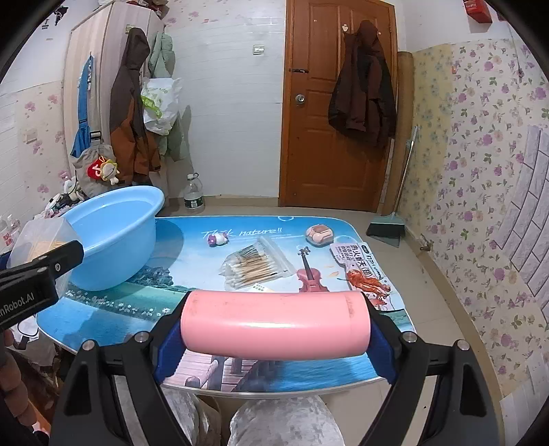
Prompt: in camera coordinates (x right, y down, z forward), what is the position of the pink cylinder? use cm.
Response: 0.0, 3.9, 8.6

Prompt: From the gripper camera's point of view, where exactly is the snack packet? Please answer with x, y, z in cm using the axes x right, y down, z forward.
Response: 13.8, 5.5, 30.5

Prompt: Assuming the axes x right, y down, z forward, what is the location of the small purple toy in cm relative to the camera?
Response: -9.8, 0.6, 35.4

